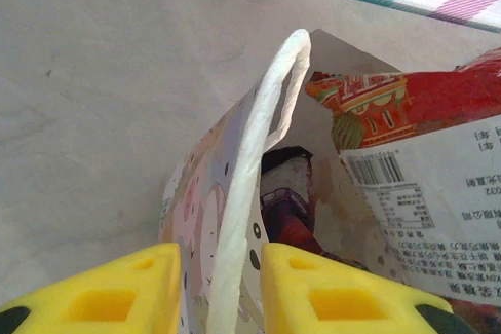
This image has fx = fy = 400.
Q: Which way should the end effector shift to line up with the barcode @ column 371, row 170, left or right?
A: right
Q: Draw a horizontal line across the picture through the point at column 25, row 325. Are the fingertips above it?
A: yes
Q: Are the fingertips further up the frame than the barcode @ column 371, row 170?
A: no
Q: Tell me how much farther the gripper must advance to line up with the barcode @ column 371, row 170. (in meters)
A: about 0.068 meters
